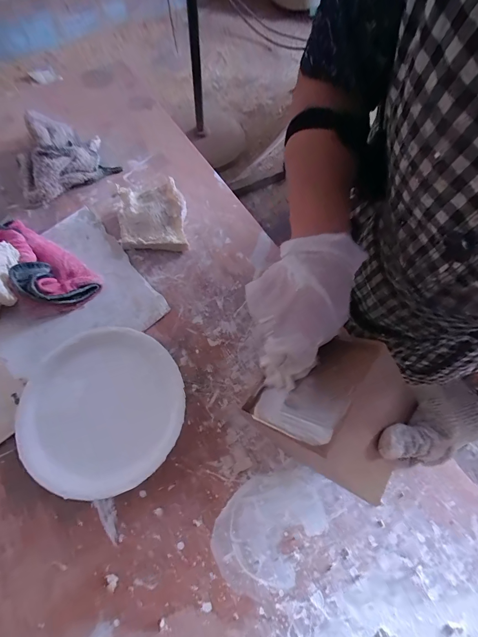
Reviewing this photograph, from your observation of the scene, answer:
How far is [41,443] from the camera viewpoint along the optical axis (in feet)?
1.045

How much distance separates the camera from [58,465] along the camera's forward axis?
31.2 centimetres

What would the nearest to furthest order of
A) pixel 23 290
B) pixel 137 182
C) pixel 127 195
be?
pixel 23 290 → pixel 127 195 → pixel 137 182

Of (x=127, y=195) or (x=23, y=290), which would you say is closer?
(x=23, y=290)

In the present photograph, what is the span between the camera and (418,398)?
1.054ft

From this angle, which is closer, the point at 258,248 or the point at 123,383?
the point at 123,383

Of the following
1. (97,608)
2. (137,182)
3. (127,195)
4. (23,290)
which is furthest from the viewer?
(137,182)

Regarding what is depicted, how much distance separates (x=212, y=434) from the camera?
15.05 inches

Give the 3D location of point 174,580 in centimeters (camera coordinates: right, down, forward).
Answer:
(-6.7, 27.3, 32.7)

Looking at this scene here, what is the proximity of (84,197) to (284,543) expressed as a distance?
22.57 inches

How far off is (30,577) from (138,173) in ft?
1.840

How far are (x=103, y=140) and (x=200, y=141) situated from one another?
39.71 inches

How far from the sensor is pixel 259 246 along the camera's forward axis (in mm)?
485

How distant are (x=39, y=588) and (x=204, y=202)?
0.525 meters

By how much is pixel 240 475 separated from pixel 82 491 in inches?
6.56

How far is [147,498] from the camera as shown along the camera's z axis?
0.355m

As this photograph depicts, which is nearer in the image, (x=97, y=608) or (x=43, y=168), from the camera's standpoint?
(x=97, y=608)

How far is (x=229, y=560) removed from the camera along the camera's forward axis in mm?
336

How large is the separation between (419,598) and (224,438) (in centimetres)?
25.8

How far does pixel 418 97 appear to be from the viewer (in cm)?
19.6

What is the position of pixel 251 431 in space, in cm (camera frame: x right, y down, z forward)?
(1.5, 13.9, 38.6)

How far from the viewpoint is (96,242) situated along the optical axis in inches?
19.03

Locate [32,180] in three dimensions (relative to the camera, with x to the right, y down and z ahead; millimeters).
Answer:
(-326, -218, 497)
